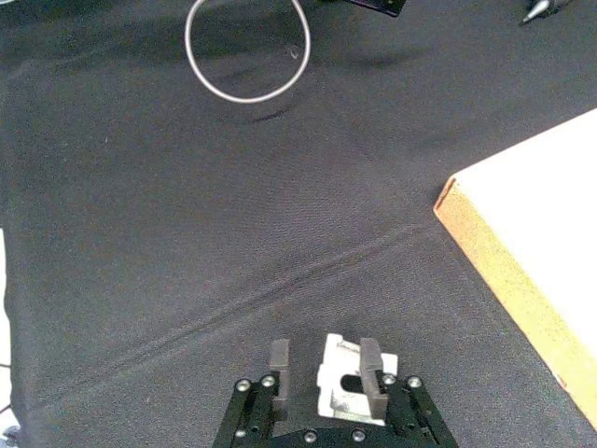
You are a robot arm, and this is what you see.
Any idea how far the surface at (464, 154) is from the angle iron located at (345, 397)?
1. 11.5 cm 2. 18.7 cm

2

Given the angle iron located at (345, 397) and the surface at (45, 172), return the one farther from the camera.
1. the angle iron located at (345, 397) 2. the surface at (45, 172)

2

Check the photo: how much farther is the surface at (464, 154) than the surface at (169, 353)?
1. 8.4 cm 2. 5.9 cm

2

Depth estimate for the surface at (237, 53), please.
1. 31.3 cm 2. 7.5 cm 3. 15.3 cm

1

Which is nearer to us in this shot, the surface at (88, 243) or the surface at (388, 383)?
1. the surface at (88, 243) 2. the surface at (388, 383)

2

